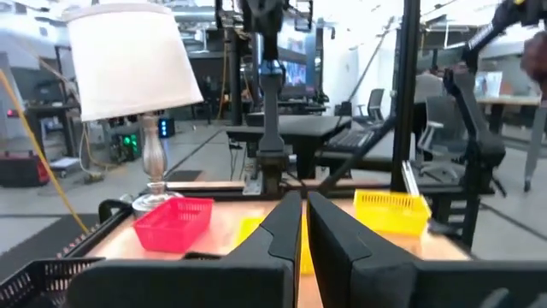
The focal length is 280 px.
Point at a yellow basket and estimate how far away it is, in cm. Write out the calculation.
Position in the image: (394, 213)
Endpoints: (355, 210), (430, 216)
Apparent size = sqrt((430 - 355)^2 + (216 - 210)^2) = 75 px
Actual size ≈ 14.7 cm
Distance from the camera = focal length * actual size / apparent size = 280 * 14.7 / 75 = 54.9 cm
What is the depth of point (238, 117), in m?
1.271
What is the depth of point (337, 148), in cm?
106.4
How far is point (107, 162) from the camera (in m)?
4.461
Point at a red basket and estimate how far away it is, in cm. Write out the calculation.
Position in the image: (177, 230)
Endpoints: (134, 222), (207, 226)
Apparent size = sqrt((207 - 134)^2 + (226 - 222)^2) = 73 px
Actual size ≈ 14.5 cm
Distance from the camera = focal length * actual size / apparent size = 280 * 14.5 / 73 = 55.6 cm
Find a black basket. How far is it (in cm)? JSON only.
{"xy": [32, 289], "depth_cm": 40.6}
